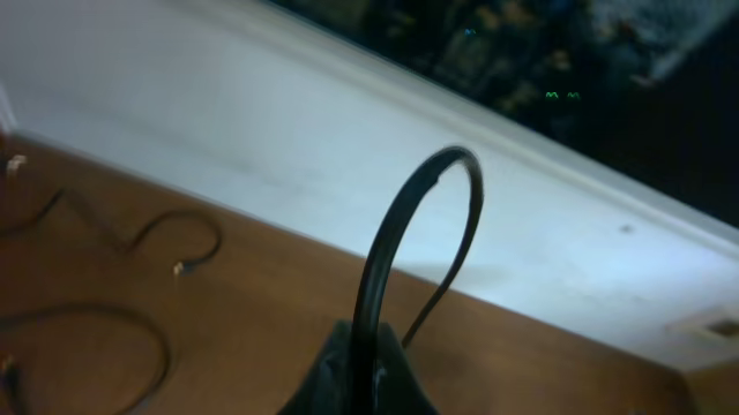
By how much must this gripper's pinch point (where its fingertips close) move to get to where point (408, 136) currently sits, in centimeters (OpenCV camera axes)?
(5.8, -14.3, 47.7)

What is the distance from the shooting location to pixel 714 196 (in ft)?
2.141

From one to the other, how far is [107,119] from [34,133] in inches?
6.55

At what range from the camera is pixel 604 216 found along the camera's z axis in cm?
63.8

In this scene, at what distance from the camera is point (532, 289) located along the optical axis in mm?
811

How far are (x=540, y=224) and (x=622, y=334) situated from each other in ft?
1.548

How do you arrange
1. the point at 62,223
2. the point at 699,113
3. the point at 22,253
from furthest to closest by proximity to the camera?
1. the point at 699,113
2. the point at 62,223
3. the point at 22,253

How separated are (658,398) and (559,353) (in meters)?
0.290

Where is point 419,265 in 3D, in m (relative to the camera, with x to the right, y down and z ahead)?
(0.103, 0.121, 0.791)

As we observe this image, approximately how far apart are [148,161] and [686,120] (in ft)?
3.366

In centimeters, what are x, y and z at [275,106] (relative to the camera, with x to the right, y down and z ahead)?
(-14.3, -15.3, 56.1)

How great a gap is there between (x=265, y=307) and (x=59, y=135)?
18.50 inches

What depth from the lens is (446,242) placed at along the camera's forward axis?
0.730 meters

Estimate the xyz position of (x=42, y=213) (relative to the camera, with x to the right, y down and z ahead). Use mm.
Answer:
(-540, 9, 610)

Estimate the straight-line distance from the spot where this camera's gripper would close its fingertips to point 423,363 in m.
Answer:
0.677

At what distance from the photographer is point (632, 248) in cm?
68.5

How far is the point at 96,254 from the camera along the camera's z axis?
0.604 m

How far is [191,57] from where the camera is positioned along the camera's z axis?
520 millimetres

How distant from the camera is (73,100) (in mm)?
595

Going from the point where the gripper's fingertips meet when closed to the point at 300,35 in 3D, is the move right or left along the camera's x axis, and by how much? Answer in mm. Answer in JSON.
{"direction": "left", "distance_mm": 91}

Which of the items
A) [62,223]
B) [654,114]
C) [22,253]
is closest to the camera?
[22,253]

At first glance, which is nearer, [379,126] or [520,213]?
[379,126]

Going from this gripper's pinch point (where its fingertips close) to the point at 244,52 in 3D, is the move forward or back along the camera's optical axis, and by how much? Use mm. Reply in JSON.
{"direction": "forward", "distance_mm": 413}

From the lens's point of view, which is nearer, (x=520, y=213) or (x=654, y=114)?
(x=520, y=213)

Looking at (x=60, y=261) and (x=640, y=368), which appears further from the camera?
(x=640, y=368)

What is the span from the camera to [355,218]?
0.714 metres

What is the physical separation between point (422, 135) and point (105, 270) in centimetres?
54.4
